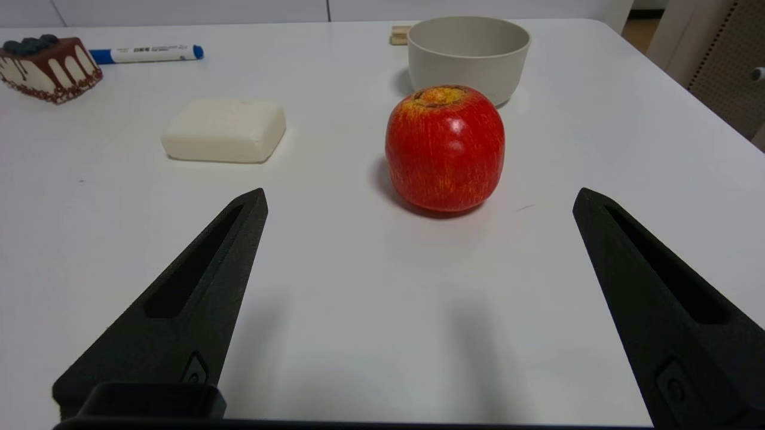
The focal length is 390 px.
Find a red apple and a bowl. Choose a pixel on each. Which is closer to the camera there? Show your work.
Red apple: at (444, 138), depth ≈ 22.1 cm
Bowl: at (476, 43), depth ≈ 41.3 cm
Comparison: 22.1 < 41.3
Answer: red apple
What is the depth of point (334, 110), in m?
0.380
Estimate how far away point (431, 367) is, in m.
0.181
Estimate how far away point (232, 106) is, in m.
0.326
